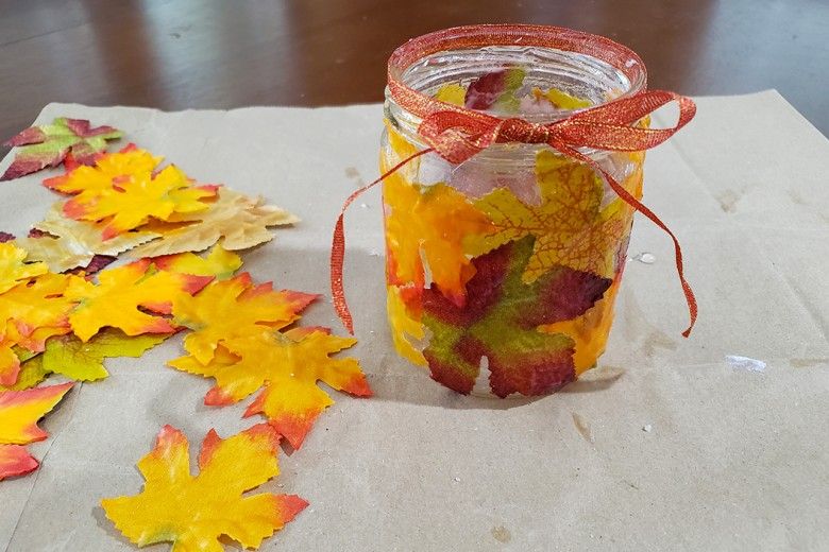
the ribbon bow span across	113 mm
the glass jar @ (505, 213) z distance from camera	377 mm
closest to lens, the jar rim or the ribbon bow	The ribbon bow
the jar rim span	88 mm
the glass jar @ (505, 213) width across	85 mm
